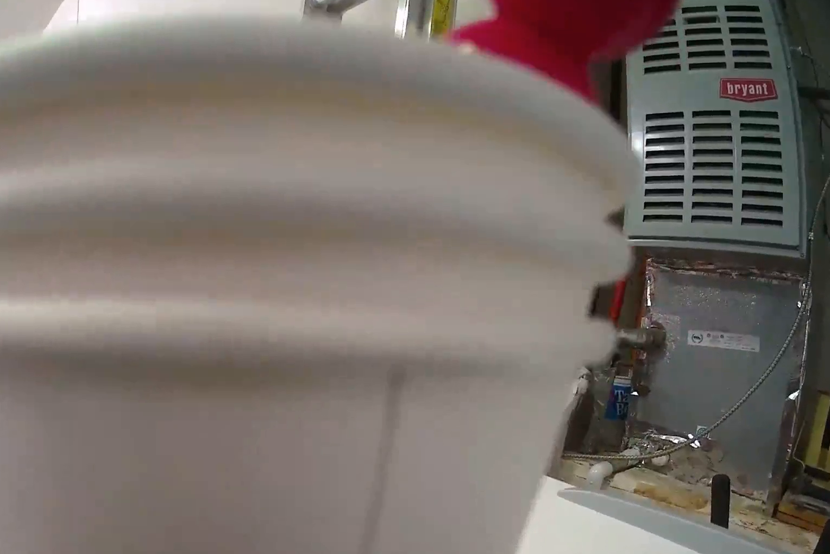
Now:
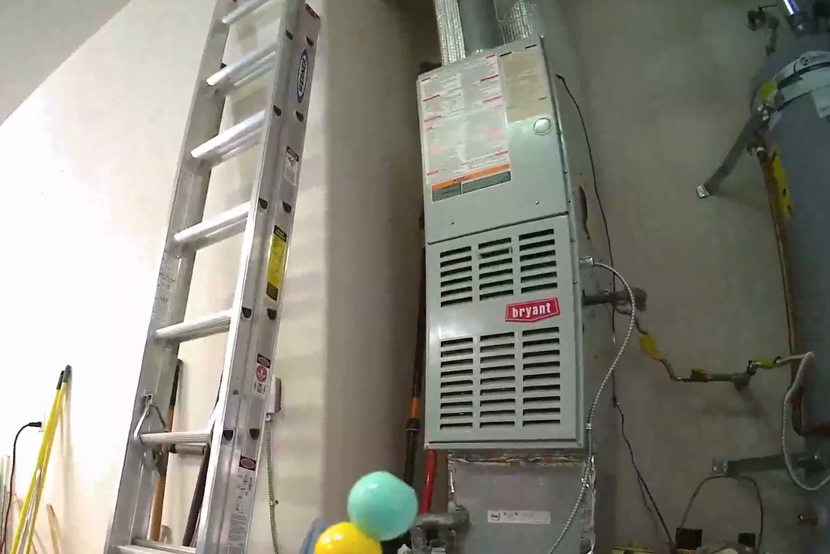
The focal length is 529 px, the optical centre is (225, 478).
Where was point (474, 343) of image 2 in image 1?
[685, 119]
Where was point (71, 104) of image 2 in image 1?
out of view
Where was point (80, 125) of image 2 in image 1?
out of view
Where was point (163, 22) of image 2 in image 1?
out of view
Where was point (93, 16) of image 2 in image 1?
out of view
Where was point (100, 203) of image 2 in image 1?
out of view
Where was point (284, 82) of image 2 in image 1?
out of view
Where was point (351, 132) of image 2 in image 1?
out of view
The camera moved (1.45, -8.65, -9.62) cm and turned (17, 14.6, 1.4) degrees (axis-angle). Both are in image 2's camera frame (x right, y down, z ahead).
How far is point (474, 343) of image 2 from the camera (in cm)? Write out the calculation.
In image 1: (685, 119)
Lens distortion: too large to triangulate
Depth by eye ~ 119.7 cm
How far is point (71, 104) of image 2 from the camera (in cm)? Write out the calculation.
In image 1: out of view, so can't triangulate
Depth by eye ~ 251.7 cm
